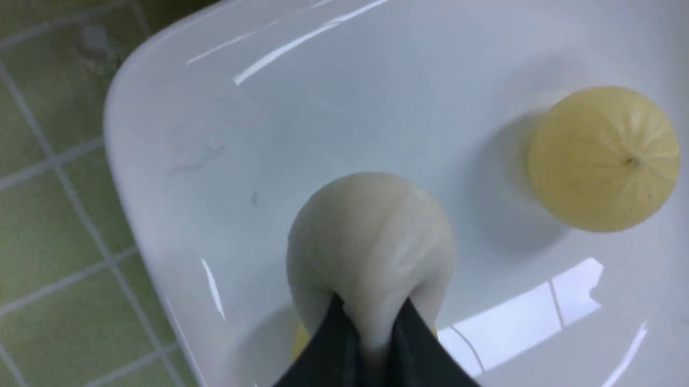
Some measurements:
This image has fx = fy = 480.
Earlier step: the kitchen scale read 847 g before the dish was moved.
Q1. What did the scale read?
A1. 847 g

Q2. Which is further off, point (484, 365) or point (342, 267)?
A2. point (484, 365)

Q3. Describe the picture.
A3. Dark gripper fingers are at a pale, rounded object over a shiny white dish, with a round yellow object nearby and green tiles at the left.

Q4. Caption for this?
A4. Gripper over a white dish

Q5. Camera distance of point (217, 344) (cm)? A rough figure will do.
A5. 18

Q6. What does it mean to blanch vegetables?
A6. Boil briefly, then cool quickly

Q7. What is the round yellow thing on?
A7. Plate

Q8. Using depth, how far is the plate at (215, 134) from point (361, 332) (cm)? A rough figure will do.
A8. 11

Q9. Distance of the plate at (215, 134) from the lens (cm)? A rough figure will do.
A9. 17

